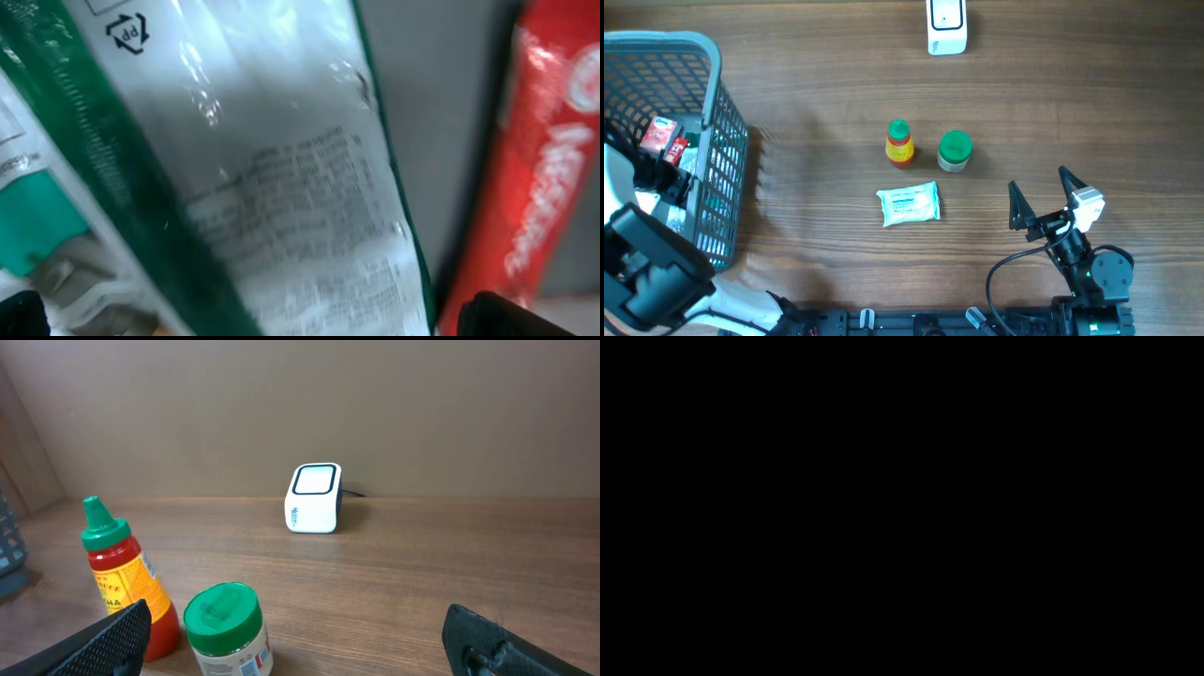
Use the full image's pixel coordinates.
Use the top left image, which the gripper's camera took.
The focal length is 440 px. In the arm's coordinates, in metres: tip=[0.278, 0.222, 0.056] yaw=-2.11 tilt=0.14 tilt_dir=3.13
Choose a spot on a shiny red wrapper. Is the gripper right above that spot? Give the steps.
Shiny red wrapper: at (566, 132)
Spot straight below the gripper: (248, 213)
Offset right in the image ≈ 0.084 m
Offset up in the image ≈ 0.025 m
Image right, in the arm's axes = (cos(yaw), sin(yaw)) = (cos(-2.11), sin(-2.11)) = (-0.513, -0.858)
Image up, in the arm's axes = (-sin(yaw), cos(yaw)) = (0.858, -0.513)
Move = offset right × image right + offset up × image up = 0.084 × (-0.513, -0.858) + 0.025 × (0.858, -0.513) = (-0.022, -0.085) m
Target = tip + move = (0.278, 0.222) + (-0.022, -0.085) = (0.256, 0.137) m
Distance to move = √((-0.022)² + (-0.085)²) = 0.088 m
Lined up (within 0.02 m)? 0.088 ≥ 0.02, so no
